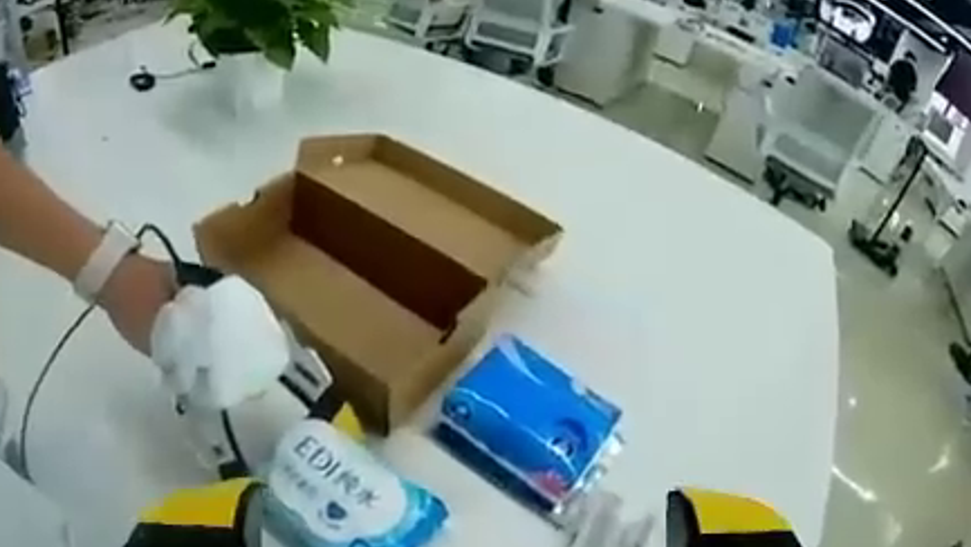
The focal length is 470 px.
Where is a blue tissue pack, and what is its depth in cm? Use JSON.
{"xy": [537, 431], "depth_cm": 36.7}
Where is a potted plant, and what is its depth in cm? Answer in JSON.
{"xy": [272, 3], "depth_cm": 69.1}
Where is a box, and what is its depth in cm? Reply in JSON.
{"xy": [377, 249], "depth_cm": 51.4}
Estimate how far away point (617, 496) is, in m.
0.368
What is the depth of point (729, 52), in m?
2.208
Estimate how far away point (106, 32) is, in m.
3.413
